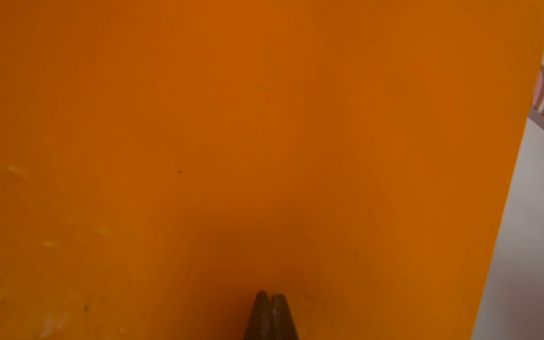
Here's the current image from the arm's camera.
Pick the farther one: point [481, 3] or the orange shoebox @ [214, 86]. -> point [481, 3]
